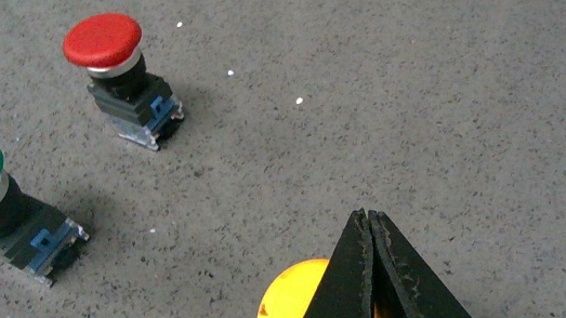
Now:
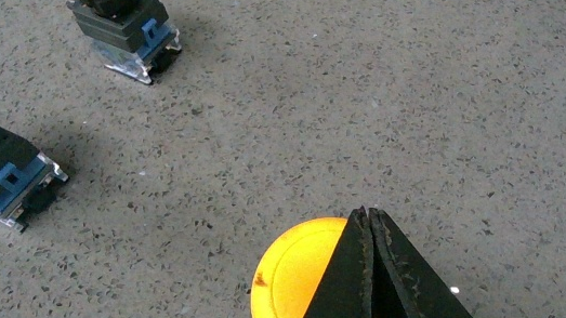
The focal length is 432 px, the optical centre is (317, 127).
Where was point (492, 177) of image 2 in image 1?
[453, 223]
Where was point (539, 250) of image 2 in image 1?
[492, 287]
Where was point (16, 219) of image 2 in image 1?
[47, 275]
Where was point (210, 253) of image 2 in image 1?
[212, 299]
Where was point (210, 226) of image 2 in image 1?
[211, 275]
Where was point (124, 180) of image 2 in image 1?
[137, 237]
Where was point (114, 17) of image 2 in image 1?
[127, 99]
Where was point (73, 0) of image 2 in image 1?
[92, 84]
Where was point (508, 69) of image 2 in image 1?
[468, 125]
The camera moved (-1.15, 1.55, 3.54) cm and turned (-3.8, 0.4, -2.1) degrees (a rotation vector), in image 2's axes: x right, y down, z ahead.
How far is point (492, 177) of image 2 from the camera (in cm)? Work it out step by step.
Match in image 1: (453, 223)
Lens distortion: small
With the camera's turn undone = (453, 223) rotated by (3.8, -0.4, 2.1) degrees = (445, 198)
Disparity in x = 445 - 492 = -47 px
Pixels from centre = 445 - 317 = 128 px
Depth = (focal length * move right - pixels from centre * move ahead) / disparity = (432 * (-1.15) - 128 * 3.54) / (-47) = (-496.8 - 453.12) / (-47) = -949.92 / (-47) = 20.2 cm
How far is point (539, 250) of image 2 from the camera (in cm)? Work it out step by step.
Match in image 1: (492, 287)
Lens distortion: small
With the camera's turn undone = (492, 287) rotated by (3.8, -0.4, 2.1) degrees = (479, 261)
Disparity in x = 479 - 539 = -60 px
Pixels from centre = 479 - 317 = 162 px
Depth = (focal length * move right - pixels from centre * move ahead) / disparity = (432 * (-1.15) - 162 * 3.54) / (-60) = (-496.8 - 573.48) / (-60) = -1070.28 / (-60) = 17.8 cm
